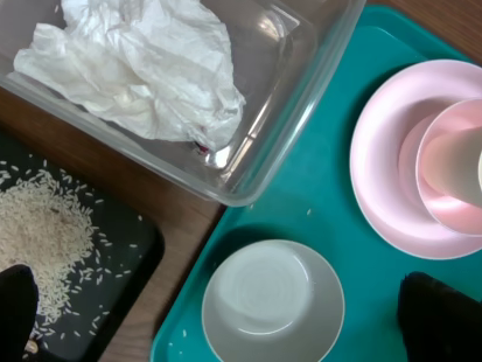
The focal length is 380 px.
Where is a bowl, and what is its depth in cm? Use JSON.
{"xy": [273, 301], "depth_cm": 36.0}
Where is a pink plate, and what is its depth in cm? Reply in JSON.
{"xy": [440, 82], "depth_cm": 36.2}
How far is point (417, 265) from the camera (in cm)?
37.7
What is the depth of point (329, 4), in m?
0.288
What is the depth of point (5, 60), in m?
0.328
